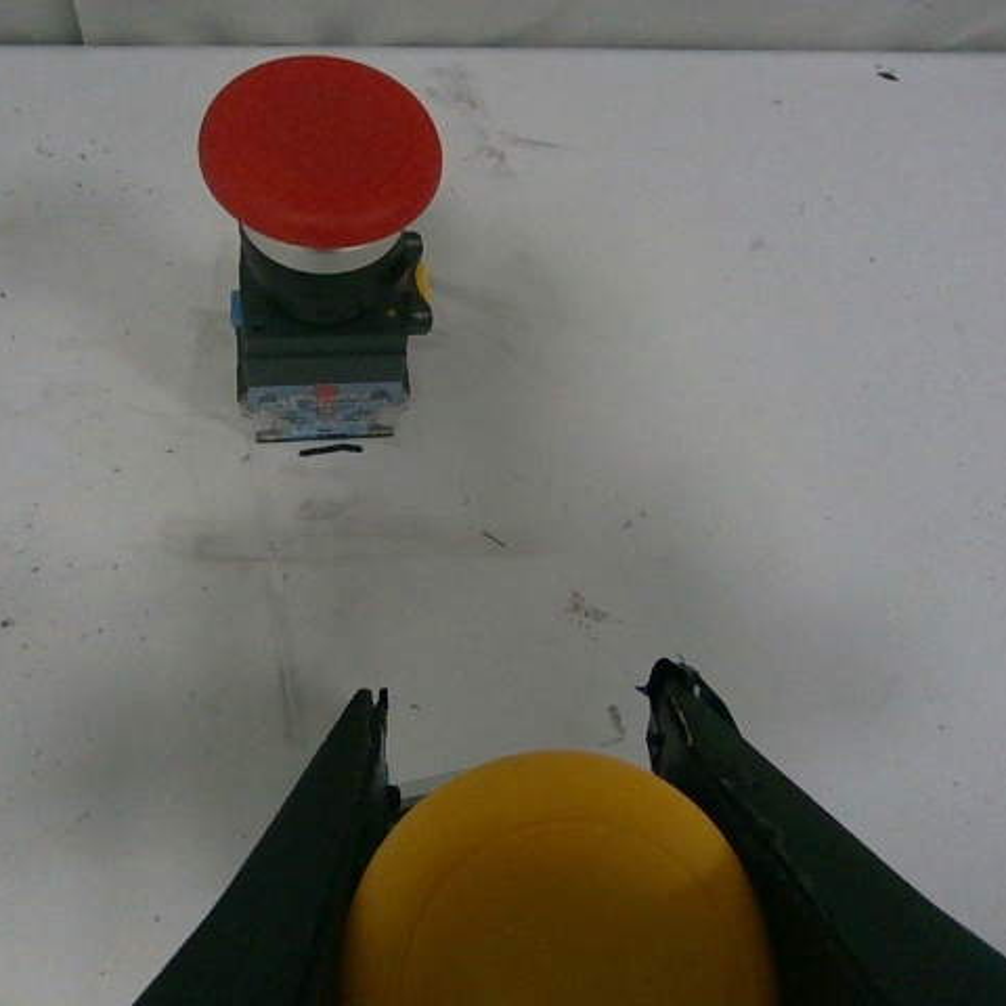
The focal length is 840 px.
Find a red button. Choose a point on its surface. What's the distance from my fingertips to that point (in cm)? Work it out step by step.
Where the fingertips would meet: pixel (484, 700), depth ≈ 10.0 cm
Red button: pixel (317, 147), depth ≈ 13.2 cm
Forward = object depth − fingertip depth = 13.2 − 10.0 = 3.2 cm
Right of the fingertips ≈ -2.4 cm
Down from the fingertips ≈ -8.0 cm
Distance = √(forward² + right² + down²) = √(3.2² + (-2.4)² + (-8.0)²) = 8.9 cm
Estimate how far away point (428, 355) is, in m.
0.207
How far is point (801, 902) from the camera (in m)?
0.065
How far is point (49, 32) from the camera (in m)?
0.226
